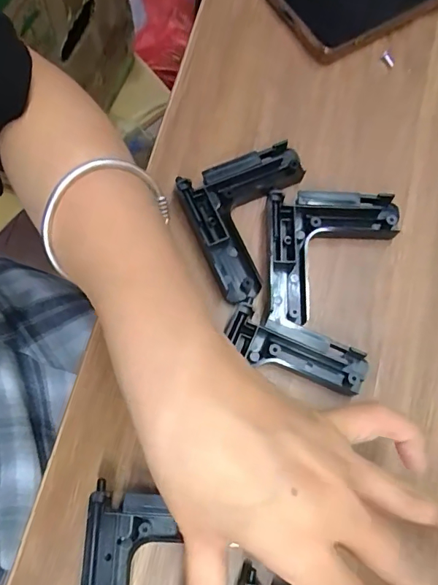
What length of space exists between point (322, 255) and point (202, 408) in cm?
13.5

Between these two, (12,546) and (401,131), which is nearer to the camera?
(401,131)

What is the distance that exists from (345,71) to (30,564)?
33.3cm

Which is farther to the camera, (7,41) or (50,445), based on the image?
(50,445)

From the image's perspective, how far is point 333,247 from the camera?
0.264 meters

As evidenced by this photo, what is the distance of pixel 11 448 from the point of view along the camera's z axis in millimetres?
337

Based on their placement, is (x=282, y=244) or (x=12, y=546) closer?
(x=282, y=244)

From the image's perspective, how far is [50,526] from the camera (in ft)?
0.677

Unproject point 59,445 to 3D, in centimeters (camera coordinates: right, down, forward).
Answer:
(-8.5, 8.2, 22.3)

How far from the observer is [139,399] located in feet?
0.529

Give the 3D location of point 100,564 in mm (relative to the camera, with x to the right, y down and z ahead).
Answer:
(-55, 125, 190)

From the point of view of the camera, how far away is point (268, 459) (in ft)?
0.507

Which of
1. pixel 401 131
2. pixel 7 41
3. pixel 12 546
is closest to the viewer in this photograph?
pixel 7 41

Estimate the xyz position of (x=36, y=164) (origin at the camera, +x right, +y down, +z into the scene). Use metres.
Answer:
(-0.097, -0.063, 0.237)

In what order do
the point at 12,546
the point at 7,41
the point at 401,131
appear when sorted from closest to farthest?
1. the point at 7,41
2. the point at 401,131
3. the point at 12,546

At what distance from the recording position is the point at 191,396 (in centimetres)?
15.7

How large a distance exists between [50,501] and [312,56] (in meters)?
0.301

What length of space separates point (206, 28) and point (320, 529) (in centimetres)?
30.9

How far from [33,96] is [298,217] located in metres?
0.152

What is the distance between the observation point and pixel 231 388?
0.164m

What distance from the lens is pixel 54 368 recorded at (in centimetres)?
36.2

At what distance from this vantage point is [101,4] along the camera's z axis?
2.018 feet

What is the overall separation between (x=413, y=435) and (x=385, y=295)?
0.290 feet
